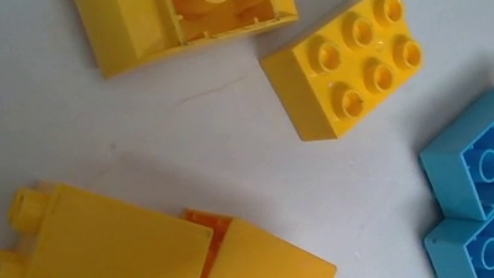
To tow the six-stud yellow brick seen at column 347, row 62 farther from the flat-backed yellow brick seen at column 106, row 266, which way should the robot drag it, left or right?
right
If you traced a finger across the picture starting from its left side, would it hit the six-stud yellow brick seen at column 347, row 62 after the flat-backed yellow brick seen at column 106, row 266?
yes
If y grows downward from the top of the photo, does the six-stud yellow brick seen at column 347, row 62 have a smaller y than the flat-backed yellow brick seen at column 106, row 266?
yes
